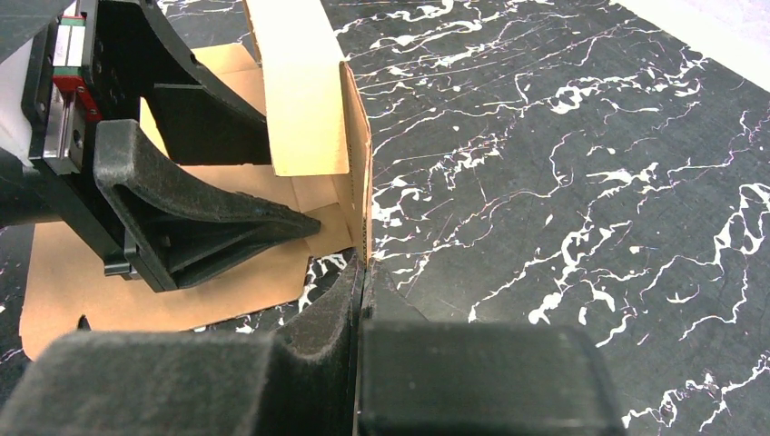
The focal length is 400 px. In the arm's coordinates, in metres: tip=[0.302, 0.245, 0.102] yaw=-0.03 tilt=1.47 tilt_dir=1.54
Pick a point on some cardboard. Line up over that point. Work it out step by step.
Cardboard: at (71, 291)
Going straight down, the gripper lands at: (362, 341)
Offset right in the image ≈ -0.170 m
Offset up in the image ≈ 0.026 m
Image right, in the arm's axes = (cos(yaw), sin(yaw)) = (cos(-0.03), sin(-0.03)) = (1.000, -0.030)
Image up, in the arm's axes = (-sin(yaw), cos(yaw)) = (0.030, 1.000)
Move = offset right · image right + offset up · image up = -0.170 · (1.000, -0.030) + 0.026 · (0.030, 1.000) = (-0.169, 0.031) m
New position = tip + move = (0.302, 0.245) + (-0.169, 0.031) = (0.133, 0.276) m
Distance to move = √((-0.169)² + 0.031²) = 0.172 m
Lined up before the move (within 0.02 m)? 0.172 ≥ 0.02, so no
